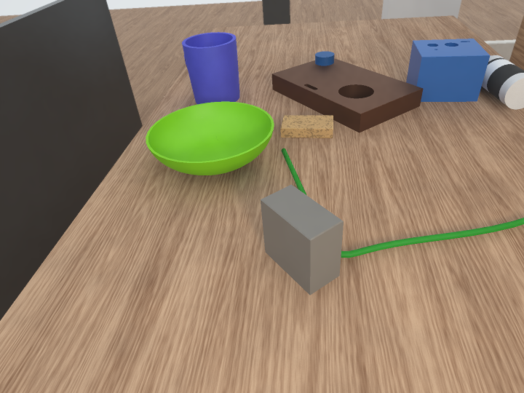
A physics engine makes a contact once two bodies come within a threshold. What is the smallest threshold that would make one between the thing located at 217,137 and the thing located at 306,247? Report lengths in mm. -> 98 millimeters.
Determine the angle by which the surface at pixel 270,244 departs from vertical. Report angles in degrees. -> 0 deg.
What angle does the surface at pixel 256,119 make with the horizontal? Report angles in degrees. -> 61 deg.
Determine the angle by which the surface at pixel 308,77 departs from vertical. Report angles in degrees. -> 90 deg.
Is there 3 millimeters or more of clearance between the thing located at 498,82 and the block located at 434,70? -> Yes.
